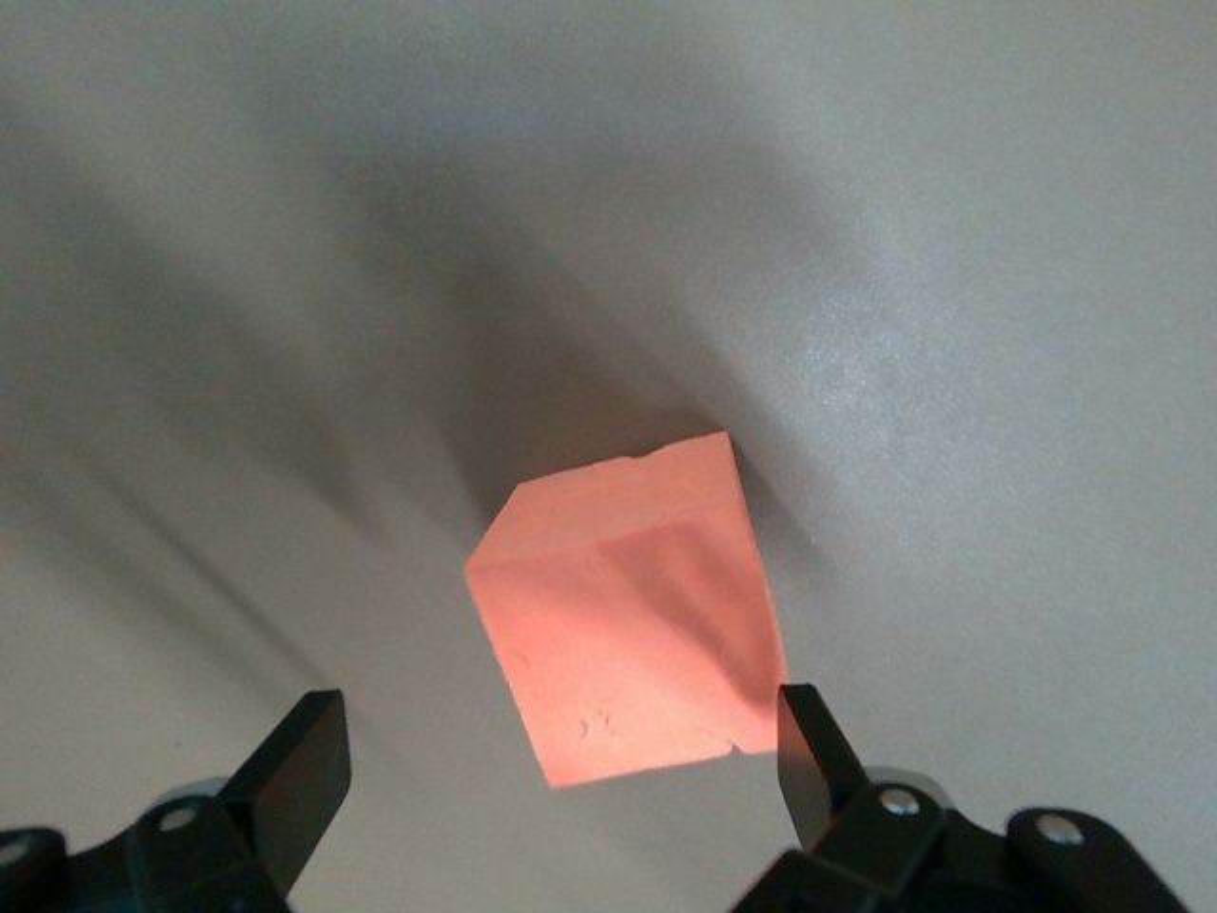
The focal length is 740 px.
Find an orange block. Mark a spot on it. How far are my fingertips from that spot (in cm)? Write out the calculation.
Where the fingertips would meet: at (564, 727), depth: about 16.4 cm
Orange block: at (618, 588), depth: about 15.9 cm
Forward = object depth - fingertip depth = 15.9 - 16.4 = -0.5 cm
Right of the fingertips: about 1.2 cm
Down from the fingertips: about -3.2 cm
Straight-line distance = sqrt(forward^2 + right^2 + down^2) = sqrt((-0.5)^2 + 1.2^2 + (-3.2)^2) = 3.5 cm
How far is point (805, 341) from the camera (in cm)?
20.2
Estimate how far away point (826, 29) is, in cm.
18.1
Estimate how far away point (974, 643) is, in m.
0.219
